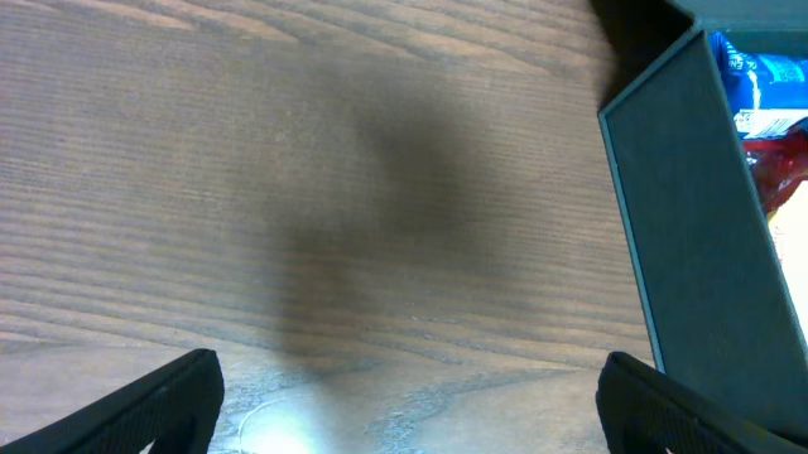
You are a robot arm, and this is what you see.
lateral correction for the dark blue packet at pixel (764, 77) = right
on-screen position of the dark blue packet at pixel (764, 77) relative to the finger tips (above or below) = above
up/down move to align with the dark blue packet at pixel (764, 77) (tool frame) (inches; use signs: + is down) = -2.0
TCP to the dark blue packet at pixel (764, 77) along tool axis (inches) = 5.6
